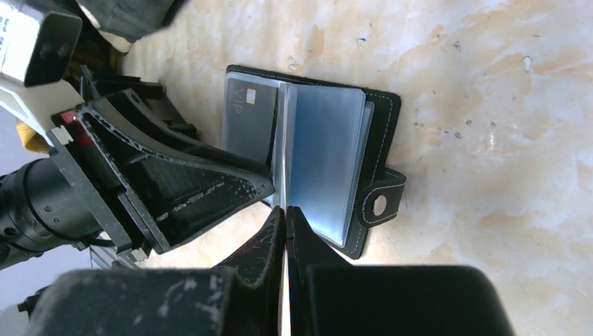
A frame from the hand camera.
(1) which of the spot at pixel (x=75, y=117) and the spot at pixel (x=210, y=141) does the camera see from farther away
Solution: The spot at pixel (x=210, y=141).
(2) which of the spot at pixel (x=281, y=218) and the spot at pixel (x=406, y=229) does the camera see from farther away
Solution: The spot at pixel (x=406, y=229).
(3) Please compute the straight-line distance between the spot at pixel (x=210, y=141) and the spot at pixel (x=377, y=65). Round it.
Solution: About 19 centimeters.
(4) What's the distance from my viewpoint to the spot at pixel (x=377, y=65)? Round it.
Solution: About 17 centimeters.
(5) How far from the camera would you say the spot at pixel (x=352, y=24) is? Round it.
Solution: About 18 centimeters.
